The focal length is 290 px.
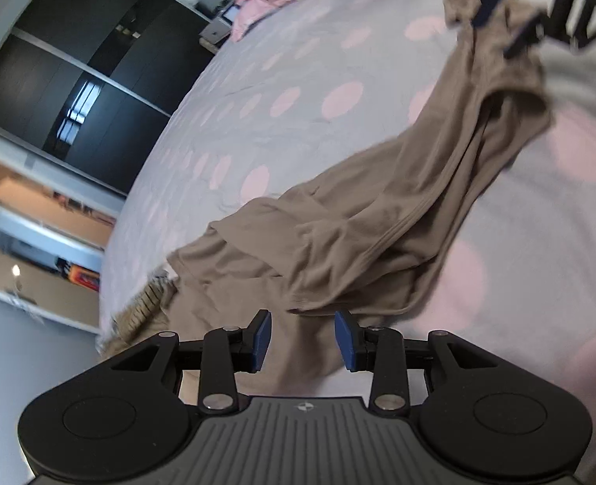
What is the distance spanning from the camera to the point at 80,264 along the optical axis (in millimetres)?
2619

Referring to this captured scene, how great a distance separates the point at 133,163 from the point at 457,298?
2.542m

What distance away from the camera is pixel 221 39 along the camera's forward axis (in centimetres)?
171.6

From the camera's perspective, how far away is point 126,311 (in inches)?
17.47

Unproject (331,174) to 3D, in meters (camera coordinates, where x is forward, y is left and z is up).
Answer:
(0.296, -0.034, 0.070)

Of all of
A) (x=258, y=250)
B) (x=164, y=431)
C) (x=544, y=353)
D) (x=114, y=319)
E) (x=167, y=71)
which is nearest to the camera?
(x=164, y=431)

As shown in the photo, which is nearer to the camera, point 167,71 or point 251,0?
point 251,0

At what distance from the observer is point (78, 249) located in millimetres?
2541

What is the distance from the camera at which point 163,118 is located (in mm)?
2119

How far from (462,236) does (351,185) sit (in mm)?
108

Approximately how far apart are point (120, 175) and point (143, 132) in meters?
0.406

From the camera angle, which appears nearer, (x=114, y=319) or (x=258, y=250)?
(x=258, y=250)

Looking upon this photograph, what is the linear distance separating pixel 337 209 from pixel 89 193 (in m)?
2.291

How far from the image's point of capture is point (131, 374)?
61mm

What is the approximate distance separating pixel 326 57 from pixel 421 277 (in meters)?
0.440

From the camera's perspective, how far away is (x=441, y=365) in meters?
0.070

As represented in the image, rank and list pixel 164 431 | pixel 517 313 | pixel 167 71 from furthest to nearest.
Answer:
pixel 167 71, pixel 517 313, pixel 164 431

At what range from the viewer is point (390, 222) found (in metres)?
0.207

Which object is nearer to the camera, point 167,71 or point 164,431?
point 164,431

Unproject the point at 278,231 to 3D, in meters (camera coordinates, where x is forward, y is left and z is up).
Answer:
(0.287, 0.018, 0.011)

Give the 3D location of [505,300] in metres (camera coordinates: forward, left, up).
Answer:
(0.155, -0.135, -0.037)

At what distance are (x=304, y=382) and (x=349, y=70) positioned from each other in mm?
410

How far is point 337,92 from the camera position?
377mm
